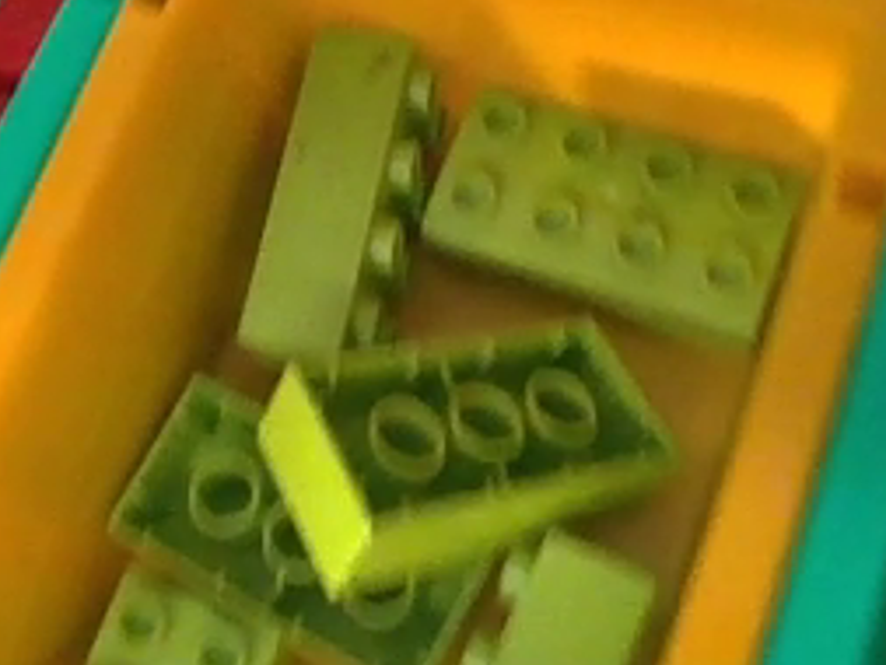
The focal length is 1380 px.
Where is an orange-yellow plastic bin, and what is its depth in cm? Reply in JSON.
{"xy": [730, 43], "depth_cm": 21.7}
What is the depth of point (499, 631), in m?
0.235
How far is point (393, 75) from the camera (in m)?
0.257
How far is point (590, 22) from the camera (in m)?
0.229
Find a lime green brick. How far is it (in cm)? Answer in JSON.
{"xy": [660, 229], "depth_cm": 24.7}
